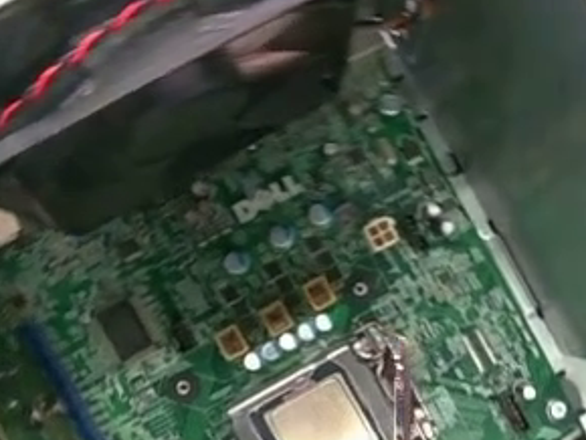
- depth at point <19, 436>: 23 cm.
- camera range to point <67, 297>: 30 cm.
- point <1, 79> z distance from camera: 17 cm.
- dist point <487, 277> to point <19, 436>: 17 cm.
